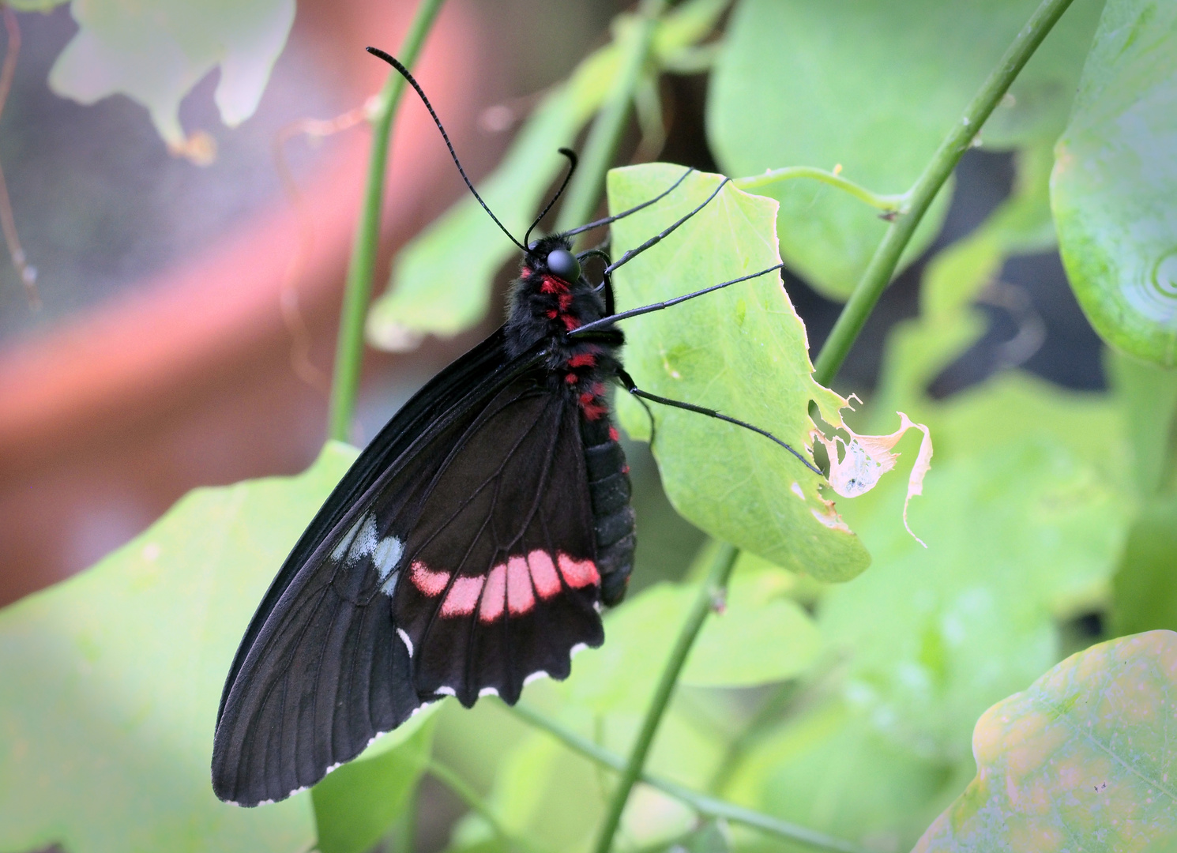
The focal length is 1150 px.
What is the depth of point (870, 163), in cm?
9.9
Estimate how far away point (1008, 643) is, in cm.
11.6
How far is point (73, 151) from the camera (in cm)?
12.4
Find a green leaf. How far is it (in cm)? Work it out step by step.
Location: (725, 372)
Opposite edges: (658, 163), (789, 566)
Apparent span = √((789 - 658)² + (566 - 163)²) = 424 px
Physical span ≈ 2.9 cm
Depth = focal length × physical span / apparent span = 1150 × 2.9 / 424 = 7.9 cm
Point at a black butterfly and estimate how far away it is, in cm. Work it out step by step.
Location: (453, 537)
Opposite edges: (259, 802), (718, 189)
Apparent span = √((718 - 259)² + (802 - 189)²) = 766 px
Physical span ≈ 6.4 cm
Depth = focal length × physical span / apparent span = 1150 × 6.4 / 766 = 9.6 cm
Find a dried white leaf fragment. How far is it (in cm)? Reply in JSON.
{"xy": [874, 463], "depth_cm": 7.2}
